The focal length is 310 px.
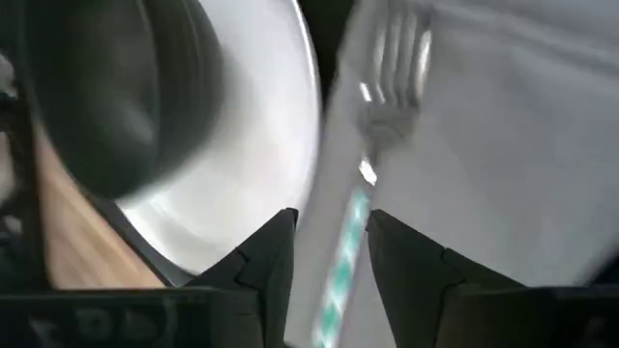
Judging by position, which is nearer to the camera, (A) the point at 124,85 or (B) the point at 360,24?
(B) the point at 360,24

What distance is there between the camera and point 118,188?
199mm

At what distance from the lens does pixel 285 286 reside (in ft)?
0.281

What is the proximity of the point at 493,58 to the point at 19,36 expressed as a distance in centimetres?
27.0

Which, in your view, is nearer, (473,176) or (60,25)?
(473,176)

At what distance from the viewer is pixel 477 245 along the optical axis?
0.137 metres

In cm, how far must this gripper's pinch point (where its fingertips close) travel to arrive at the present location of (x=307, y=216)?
7.7

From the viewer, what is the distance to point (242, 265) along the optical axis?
6.6cm

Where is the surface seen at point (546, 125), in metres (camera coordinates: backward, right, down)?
(-0.116, 0.089, -0.018)

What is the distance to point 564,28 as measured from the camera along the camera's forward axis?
0.108m

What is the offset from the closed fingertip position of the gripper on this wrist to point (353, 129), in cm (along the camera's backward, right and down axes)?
(-5.2, 1.3, -4.2)

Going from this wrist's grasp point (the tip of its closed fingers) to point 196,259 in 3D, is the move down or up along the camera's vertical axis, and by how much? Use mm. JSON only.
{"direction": "down", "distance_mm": 53}

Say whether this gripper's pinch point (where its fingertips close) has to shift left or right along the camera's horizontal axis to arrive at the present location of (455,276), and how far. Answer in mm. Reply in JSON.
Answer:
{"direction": "right", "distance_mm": 19}

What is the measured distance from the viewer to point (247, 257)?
7.0cm

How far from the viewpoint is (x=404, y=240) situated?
0.081 meters

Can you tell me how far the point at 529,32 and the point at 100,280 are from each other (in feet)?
1.954

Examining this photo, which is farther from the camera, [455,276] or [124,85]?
[124,85]

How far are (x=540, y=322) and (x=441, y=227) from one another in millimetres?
110

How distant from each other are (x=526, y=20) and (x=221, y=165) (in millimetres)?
202

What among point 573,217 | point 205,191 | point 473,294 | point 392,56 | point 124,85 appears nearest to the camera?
point 473,294

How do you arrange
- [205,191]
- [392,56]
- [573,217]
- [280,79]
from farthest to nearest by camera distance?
[205,191], [280,79], [392,56], [573,217]

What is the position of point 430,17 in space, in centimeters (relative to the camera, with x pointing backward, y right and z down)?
(-13.3, 5.2, -6.7)

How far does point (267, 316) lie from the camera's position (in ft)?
0.203

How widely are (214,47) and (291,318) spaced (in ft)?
0.611

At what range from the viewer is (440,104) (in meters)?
0.137

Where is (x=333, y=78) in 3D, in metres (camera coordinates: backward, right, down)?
(-0.165, 0.013, -0.050)

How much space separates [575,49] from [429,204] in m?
0.078
